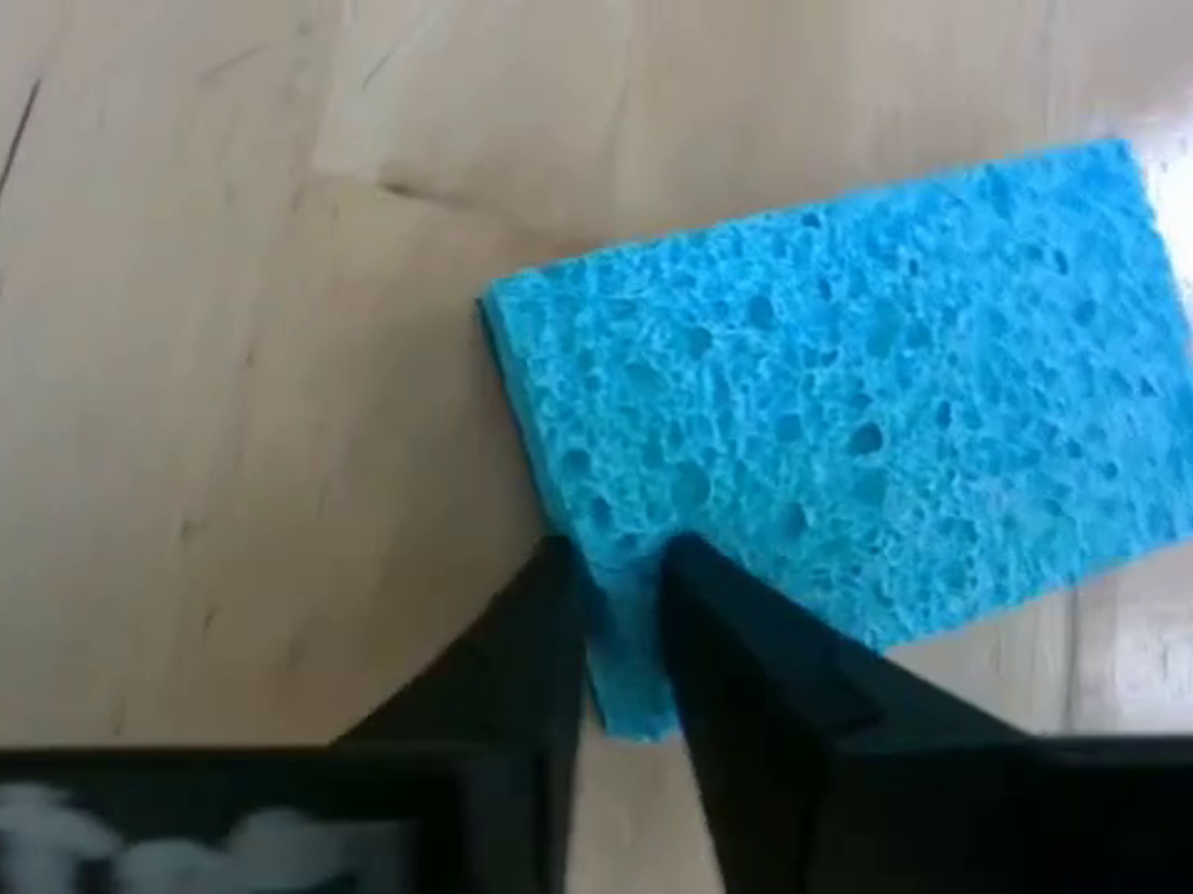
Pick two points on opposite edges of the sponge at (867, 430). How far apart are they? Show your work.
Real span ~ 6.0 cm
Opposite edges: (801, 207), (929, 637)
Span in the image = sqrt((929 - 801)**2 + (637 - 207)**2) = 449 px
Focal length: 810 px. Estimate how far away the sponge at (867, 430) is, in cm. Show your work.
Depth = focal length * real span / span in the image = 810 * 6.0 / 449 = 10.8 cm
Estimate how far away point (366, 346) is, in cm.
10.5
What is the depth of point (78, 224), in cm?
9.7
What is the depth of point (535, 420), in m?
0.10
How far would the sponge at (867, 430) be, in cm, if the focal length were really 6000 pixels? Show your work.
Depth = focal length * real span / span in the image = 6000 * 6.0 / 449 = 80.2 cm
